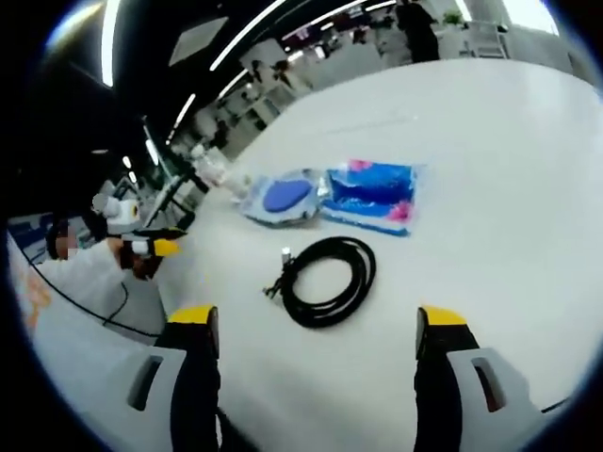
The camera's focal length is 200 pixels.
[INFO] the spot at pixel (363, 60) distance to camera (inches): 29.8
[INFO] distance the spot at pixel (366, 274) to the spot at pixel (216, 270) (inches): 11.1
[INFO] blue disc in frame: Yes
